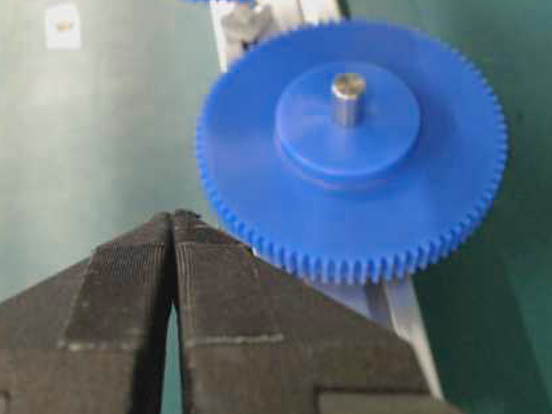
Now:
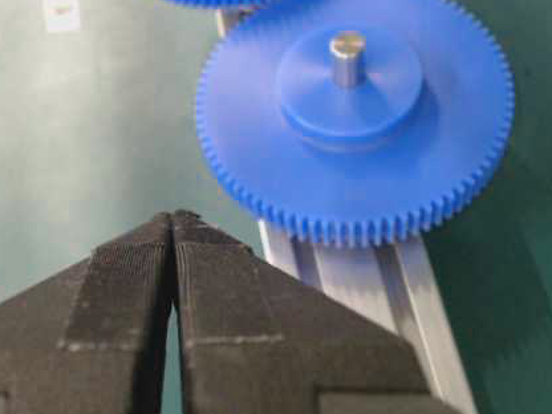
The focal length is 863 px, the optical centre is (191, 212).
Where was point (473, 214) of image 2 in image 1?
[461, 259]
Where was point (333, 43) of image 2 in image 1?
[334, 83]
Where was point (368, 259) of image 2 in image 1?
[358, 297]
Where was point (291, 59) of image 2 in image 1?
[292, 94]
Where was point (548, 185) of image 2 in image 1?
[536, 230]
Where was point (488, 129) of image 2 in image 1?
[482, 176]
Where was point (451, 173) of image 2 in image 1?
[444, 217]
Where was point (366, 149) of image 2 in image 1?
[362, 189]
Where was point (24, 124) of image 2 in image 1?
[20, 139]
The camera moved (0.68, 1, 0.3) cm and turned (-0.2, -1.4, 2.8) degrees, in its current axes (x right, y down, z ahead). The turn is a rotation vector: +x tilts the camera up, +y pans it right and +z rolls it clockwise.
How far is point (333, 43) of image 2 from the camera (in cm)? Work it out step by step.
Match in image 1: (334, 83)
Lens distortion: small
Corrected for the turn = (334, 83) rotated by (0.2, 1.4, -2.8) degrees = (349, 72)
Disparity in y = 72 − 43 = 29 px
Pixels from centre = 72 − 212 = -140 px
Depth = (focal length × move down − pixels from centre × move ahead) ÷ disparity = (863 × 1 − (-140) × 0.3) ÷ 29 = (863 − (-42)) ÷ 29 = 905 ÷ 29 = 31.2 cm
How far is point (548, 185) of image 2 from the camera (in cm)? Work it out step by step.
Match in image 1: (536, 230)
Lens distortion: small
Corrected for the turn = (536, 230) rotated by (0.2, 1.4, -2.8) degrees = (561, 210)
Disparity in y = 210 − 185 = 25 px
Pixels from centre = 210 − 212 = -2 px
Depth = (focal length × move down − pixels from centre × move ahead) ÷ disparity = (863 × 1 − (-2) × 0.3) ÷ 25 = (863 − (-0.6)) ÷ 25 = 863.6 ÷ 25 = 34.5 cm
